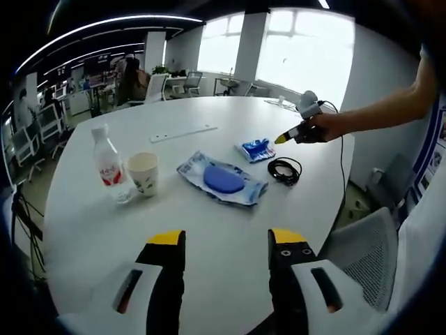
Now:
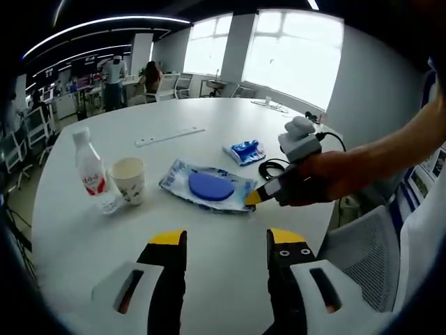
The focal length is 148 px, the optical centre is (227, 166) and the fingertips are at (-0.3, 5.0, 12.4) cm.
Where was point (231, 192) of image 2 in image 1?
[242, 187]
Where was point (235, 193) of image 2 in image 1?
[243, 189]
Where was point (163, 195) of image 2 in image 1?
[174, 189]
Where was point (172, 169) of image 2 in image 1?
[185, 163]
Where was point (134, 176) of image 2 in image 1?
[148, 169]
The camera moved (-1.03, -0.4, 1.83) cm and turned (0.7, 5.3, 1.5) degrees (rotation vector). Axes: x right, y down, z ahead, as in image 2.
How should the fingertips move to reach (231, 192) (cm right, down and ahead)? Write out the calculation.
Match in image 1: (242, 187)
Lens distortion: small
Corrected for the turn = (242, 187) rotated by (-0.7, -5.3, -1.5) degrees = (229, 189)
Parallax in y = 189 - 192 = -3 px, too small to triangulate
Depth ~ 32.5 cm
Right of the camera = (x - centre x) * depth / focal length = (231 - 227) * 32.5 / 148 = 0.9 cm
Down from the camera = (y - centre y) * depth / focal length = (192 - 166) * 32.5 / 148 = 5.7 cm
From the fingertips = (right, down, depth) - fingertips = (0.9, 5.7, 32.5) - (-0.3, 5.0, 12.4) = (1.2, 0.7, 20.1) cm
Would the fingertips close on that exact spot? no
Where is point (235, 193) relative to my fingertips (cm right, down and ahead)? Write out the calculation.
Match in image 1: (243, 189)
Lens distortion: small
Corrected for the turn = (243, 189) rotated by (-0.7, -5.3, -1.5) degrees = (230, 190)
Parallax in x = 230 - 235 = -5 px, too small to triangulate
Depth ~ 32.9 cm
Right of the camera ~ 2.0 cm
Down from the camera ~ 6.1 cm
From the fingertips = (right, down, depth) - fingertips = (2.0, 6.1, 32.9) - (-0.3, 5.0, 12.4) = (2.3, 1.1, 20.5) cm
Would the fingertips close on that exact spot? no
